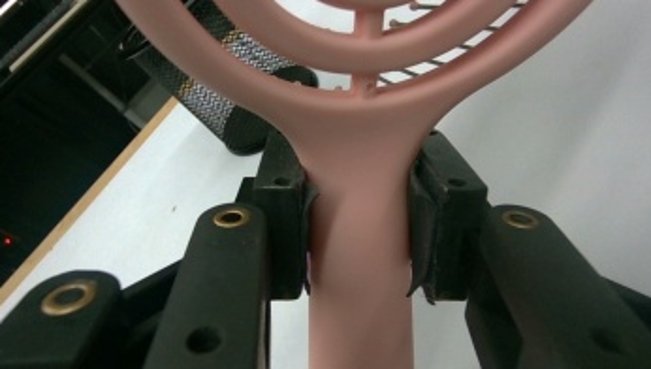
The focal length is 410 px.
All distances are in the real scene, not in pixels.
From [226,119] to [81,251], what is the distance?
0.597ft

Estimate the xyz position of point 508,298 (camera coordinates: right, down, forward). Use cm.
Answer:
(2.9, 1.8, 6.4)

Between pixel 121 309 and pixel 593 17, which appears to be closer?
pixel 121 309

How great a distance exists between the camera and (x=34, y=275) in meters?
0.36

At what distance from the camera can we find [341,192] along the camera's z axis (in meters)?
0.09

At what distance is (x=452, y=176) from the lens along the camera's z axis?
0.08 metres

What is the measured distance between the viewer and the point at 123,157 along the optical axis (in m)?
0.48

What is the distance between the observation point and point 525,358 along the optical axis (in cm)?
5.9

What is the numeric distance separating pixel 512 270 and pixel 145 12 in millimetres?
68

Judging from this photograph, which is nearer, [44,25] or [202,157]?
[202,157]

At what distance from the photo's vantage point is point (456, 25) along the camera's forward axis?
0.237 feet

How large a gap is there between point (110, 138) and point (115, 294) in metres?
1.71

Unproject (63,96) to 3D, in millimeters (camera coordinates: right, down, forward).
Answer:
(-935, -312, 1437)

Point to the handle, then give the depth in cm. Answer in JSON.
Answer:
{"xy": [360, 258], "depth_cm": 9.1}

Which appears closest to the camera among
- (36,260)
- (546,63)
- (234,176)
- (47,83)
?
(546,63)

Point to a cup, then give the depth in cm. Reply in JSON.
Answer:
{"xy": [219, 110], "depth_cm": 27.0}

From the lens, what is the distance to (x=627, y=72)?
0.16 meters

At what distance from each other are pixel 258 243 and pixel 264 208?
0.01 metres

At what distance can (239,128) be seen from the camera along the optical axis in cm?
28.4
